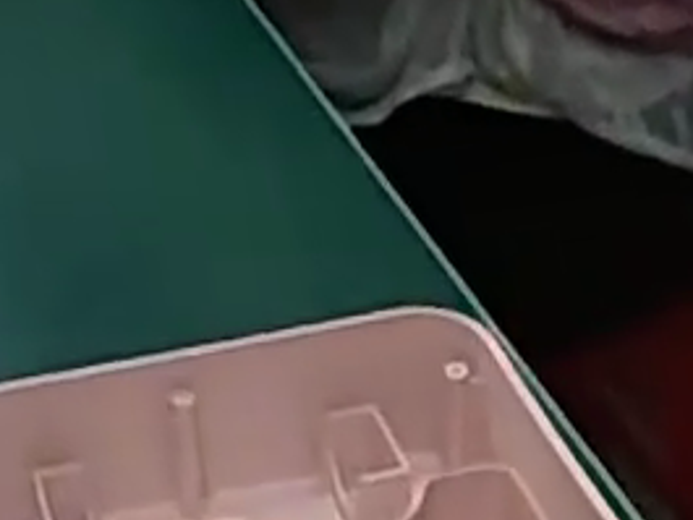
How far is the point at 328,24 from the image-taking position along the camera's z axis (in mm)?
715

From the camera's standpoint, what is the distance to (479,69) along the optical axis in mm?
755

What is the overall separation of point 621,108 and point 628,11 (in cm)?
5.9

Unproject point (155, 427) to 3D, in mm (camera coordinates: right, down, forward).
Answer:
(-38, 33, 340)

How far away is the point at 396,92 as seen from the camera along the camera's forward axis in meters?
0.743

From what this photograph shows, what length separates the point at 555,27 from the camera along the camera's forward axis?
750 millimetres

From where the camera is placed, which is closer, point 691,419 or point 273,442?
point 273,442

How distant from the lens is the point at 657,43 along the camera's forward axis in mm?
772

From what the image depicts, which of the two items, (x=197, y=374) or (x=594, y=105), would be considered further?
(x=594, y=105)

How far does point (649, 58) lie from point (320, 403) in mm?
472

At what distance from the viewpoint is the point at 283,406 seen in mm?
342

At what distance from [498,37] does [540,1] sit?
2.3cm

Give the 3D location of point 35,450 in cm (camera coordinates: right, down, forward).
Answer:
(-6.0, 3.7, 33.1)

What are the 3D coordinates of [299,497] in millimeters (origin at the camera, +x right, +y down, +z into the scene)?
(-10, 49, 354)

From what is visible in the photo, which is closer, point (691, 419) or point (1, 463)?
point (1, 463)

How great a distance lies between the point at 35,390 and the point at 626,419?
0.752 meters

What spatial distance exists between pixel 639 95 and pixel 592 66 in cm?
3.1

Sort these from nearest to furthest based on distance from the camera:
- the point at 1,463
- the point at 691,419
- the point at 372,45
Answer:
the point at 1,463
the point at 372,45
the point at 691,419

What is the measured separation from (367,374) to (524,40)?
1.417ft

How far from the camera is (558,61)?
0.765m

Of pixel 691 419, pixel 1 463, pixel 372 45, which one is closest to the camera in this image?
pixel 1 463

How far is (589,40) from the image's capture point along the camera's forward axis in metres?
0.764

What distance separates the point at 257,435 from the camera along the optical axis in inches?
13.49
